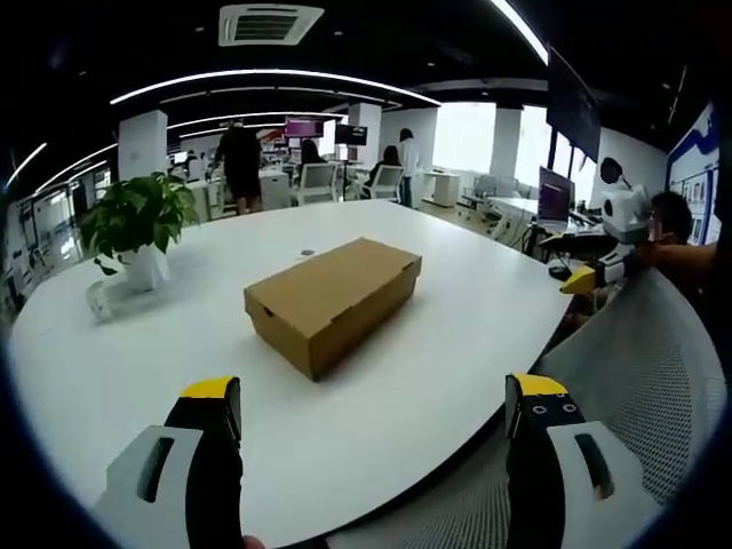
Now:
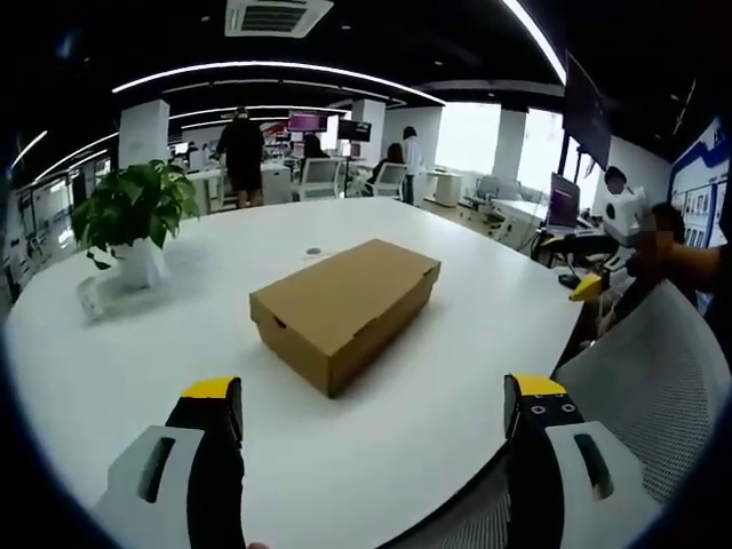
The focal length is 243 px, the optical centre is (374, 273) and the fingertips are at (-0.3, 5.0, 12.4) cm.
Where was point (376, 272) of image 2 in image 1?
[359, 267]
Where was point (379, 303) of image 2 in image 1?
[358, 293]
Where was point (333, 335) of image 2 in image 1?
[313, 321]
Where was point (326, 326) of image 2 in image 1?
[308, 313]
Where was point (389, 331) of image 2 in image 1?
[371, 320]
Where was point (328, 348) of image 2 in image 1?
[308, 331]
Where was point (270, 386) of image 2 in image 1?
[263, 374]
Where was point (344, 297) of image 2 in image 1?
[327, 289]
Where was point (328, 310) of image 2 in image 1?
[312, 300]
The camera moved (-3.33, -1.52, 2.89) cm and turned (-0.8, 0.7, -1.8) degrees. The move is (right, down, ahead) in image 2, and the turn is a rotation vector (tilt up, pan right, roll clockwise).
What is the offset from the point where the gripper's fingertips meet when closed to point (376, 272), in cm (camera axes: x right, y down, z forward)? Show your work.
In image 1: (359, 267)
Lens distortion: small
Corrected for the turn = (359, 267) rotated by (0.8, -0.7, 1.8) degrees = (356, 263)
Shift in x = 356 - 376 = -20 px
Pixels from centre = 356 - 374 = -18 px
Depth = (focal length · move right - pixels from centre · move ahead) / shift = (243 · (-3.33) - (-18) · 2.89) / (-20) = (-809.19 - (-52.02)) / (-20) = -757.17 / (-20) = 37.9 cm
Right of the camera = (x - centre x) · depth / focal length = (376 - 374) · 37.9 / 243 = 0.3 cm
Down from the camera = (y - centre y) · depth / focal length = (272 - 273) · 37.9 / 243 = -0.2 cm
From the fingertips = (right, down, depth) - fingertips = (0.3, -0.2, 37.9) - (-0.3, 5.0, 12.4) = (0.6, -5.2, 25.5) cm
Is that point where the fingertips would close? no
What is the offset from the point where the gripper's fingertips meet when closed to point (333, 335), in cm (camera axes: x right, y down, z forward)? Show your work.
In image 1: (313, 321)
Lens distortion: small
Corrected for the turn = (313, 321) rotated by (0.8, -0.7, 1.8) degrees = (309, 316)
Shift in x = 309 - 333 = -24 px
Pixels from centre = 309 - 374 = -65 px
Depth = (focal length · move right - pixels from centre · move ahead) / shift = (243 · (-3.33) - (-65) · 2.89) / (-24) = (-809.19 - (-187.85)) / (-24) = -621.34 / (-24) = 25.9 cm
Right of the camera ≈ -4.5 cm
Down from the camera ≈ 6.8 cm
From the fingertips = (right, down, depth) - fingertips = (-4.5, 6.8, 25.9) - (-0.3, 5.0, 12.4) = (-4.2, 1.8, 13.5) cm
Is that point where the fingertips would close? no
